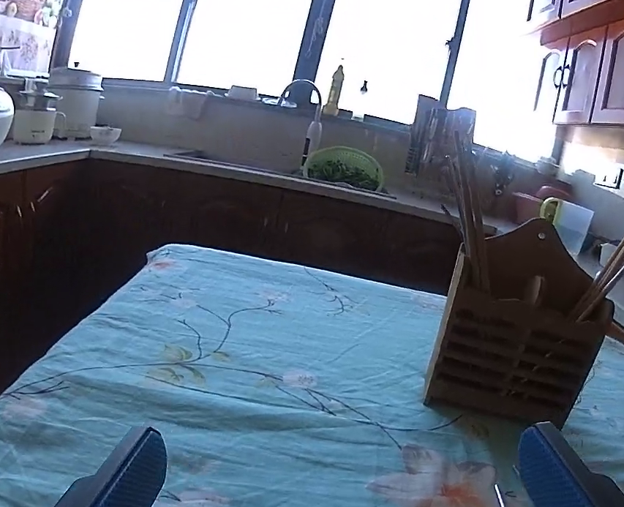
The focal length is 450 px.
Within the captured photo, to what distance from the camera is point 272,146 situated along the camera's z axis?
6.128ft

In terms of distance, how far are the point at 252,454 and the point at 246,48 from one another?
197.1 cm

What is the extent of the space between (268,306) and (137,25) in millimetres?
1985

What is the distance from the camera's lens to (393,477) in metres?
0.29

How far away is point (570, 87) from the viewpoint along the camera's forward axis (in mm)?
1650

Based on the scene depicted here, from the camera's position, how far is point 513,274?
0.39 m

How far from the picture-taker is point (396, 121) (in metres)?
1.89

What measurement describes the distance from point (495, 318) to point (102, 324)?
0.37 meters

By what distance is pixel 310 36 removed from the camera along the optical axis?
6.206 ft

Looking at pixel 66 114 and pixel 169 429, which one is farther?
pixel 66 114

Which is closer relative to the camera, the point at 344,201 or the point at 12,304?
the point at 12,304

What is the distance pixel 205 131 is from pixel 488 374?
68.65 inches

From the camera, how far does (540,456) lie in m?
0.09

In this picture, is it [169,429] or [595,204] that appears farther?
[595,204]

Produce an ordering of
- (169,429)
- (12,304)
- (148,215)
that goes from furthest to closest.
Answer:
(148,215), (12,304), (169,429)

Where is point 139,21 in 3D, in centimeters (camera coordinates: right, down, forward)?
(-84.2, -113.2, 193.2)

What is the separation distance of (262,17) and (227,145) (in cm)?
62.6

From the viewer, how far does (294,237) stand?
4.911 feet

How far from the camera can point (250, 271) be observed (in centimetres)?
66.2

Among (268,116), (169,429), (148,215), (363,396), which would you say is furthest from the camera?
(268,116)

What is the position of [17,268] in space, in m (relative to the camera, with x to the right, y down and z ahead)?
(-0.760, 0.018, 1.022)

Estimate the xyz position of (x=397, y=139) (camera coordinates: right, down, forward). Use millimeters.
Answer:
(344, -471, 1841)

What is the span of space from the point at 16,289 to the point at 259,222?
775 mm
